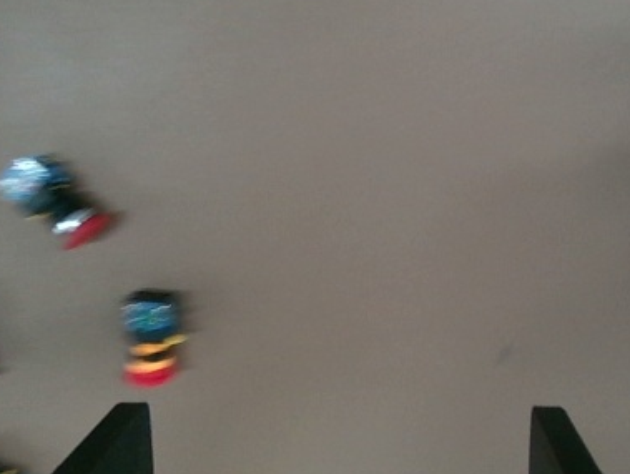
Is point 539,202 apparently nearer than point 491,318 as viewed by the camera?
Yes

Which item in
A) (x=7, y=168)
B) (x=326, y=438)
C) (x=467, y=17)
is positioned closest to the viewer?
(x=467, y=17)

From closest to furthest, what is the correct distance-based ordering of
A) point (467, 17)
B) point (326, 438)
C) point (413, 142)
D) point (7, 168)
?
1. point (467, 17)
2. point (413, 142)
3. point (7, 168)
4. point (326, 438)

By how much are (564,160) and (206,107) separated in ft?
0.963

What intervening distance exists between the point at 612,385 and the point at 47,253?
1.664 feet

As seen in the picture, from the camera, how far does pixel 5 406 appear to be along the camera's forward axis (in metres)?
0.617

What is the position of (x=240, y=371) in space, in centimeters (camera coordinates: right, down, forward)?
(-6.5, 11.8, 58.7)

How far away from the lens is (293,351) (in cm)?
57.8

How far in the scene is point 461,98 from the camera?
1.648 ft

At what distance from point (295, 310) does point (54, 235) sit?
0.694 ft

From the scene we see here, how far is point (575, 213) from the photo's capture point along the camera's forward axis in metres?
0.521

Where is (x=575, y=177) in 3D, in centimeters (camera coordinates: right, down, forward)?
(21.6, -4.9, 51.2)

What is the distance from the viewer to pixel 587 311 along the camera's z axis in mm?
545

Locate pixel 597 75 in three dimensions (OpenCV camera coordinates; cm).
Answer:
(22.6, -12.9, 48.8)

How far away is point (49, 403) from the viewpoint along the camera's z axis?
61.2 centimetres

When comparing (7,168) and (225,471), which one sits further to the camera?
(225,471)

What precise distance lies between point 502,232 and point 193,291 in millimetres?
268

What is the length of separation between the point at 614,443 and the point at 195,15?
524 mm

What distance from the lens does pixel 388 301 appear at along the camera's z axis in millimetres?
557

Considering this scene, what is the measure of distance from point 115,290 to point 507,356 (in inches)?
13.61

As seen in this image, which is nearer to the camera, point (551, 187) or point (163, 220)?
point (551, 187)

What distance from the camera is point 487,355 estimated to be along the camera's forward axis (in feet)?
1.853

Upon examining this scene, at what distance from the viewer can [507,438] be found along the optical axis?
587 mm
